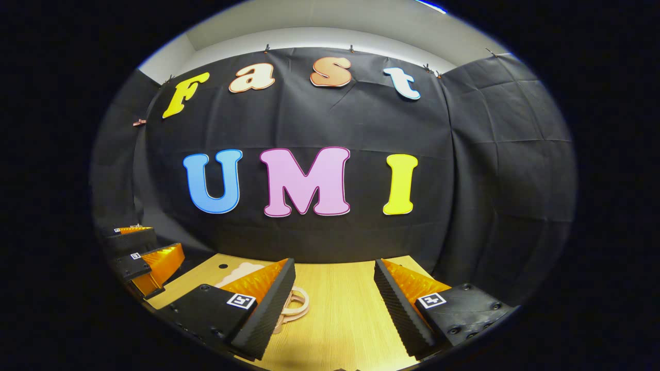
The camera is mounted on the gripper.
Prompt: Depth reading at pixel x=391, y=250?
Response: The camera is 76.1 cm from pixel x=391, y=250.

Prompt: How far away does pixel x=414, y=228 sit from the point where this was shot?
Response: About 74.2 cm.

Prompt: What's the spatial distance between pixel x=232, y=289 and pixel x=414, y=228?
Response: Somewhere around 83.8 cm.

